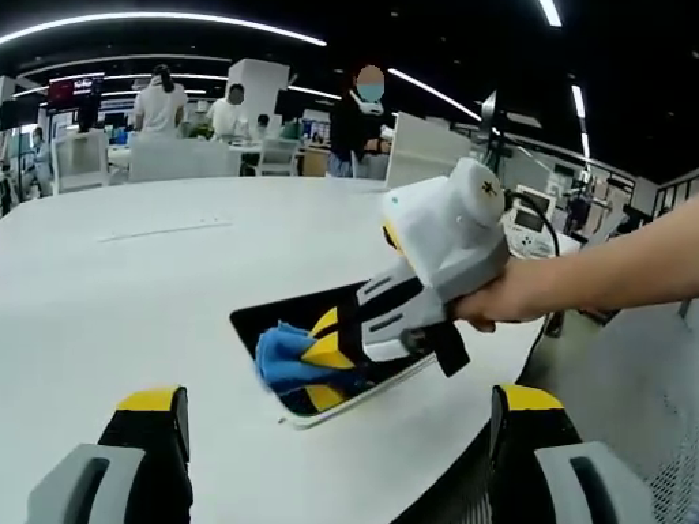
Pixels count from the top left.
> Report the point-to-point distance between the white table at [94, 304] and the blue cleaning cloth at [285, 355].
25.8 cm
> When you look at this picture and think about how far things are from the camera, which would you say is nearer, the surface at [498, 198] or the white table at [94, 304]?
The surface at [498, 198]
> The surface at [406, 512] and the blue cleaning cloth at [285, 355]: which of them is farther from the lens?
The blue cleaning cloth at [285, 355]
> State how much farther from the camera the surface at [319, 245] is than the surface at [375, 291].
30.8 cm
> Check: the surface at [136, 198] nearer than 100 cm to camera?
Yes
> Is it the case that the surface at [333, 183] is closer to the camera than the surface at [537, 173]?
Yes
